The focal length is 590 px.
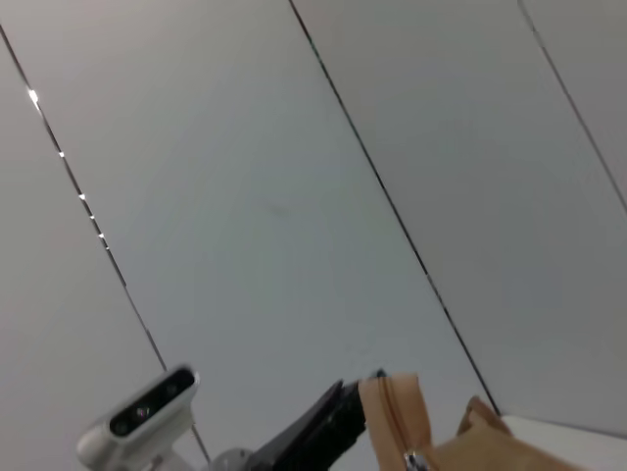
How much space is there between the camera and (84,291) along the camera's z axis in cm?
77.5

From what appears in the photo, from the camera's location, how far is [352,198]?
2.969 ft

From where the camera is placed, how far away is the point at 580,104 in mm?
563

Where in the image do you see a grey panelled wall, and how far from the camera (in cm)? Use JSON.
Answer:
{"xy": [246, 196], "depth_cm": 85.7}

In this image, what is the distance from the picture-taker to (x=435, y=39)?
2.349ft

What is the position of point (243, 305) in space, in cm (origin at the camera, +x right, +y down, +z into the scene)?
(-10.8, 9.7, 83.3)

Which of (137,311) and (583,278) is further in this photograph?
(137,311)

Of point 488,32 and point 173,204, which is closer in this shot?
point 488,32

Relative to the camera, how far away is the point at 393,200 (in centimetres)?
91.8

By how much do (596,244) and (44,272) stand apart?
653 mm

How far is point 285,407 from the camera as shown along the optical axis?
831 millimetres

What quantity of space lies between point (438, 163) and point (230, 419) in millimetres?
443

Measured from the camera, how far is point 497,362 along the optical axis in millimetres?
851

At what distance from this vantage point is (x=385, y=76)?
0.82 m

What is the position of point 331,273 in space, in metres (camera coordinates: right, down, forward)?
(0.017, 0.054, 0.878)

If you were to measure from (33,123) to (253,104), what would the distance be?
29.6 centimetres

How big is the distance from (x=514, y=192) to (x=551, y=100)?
0.417 ft
